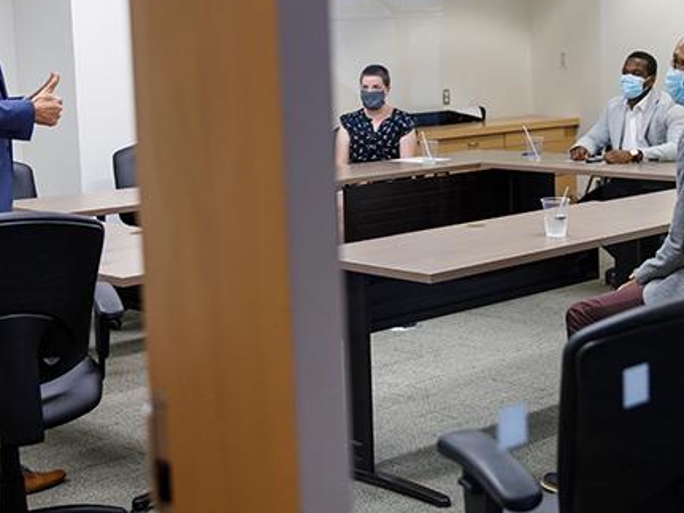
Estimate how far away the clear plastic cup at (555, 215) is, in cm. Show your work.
Endpoints: (555, 196), (555, 239)
Real size ≈ 12.1 cm
Size in the image = 239 - 196 = 43 px
Focal length ≈ 1220 px
Distance from the camera = focal length * real size / size in the image = 1220 * 12.1 / 43 = 343.3 cm
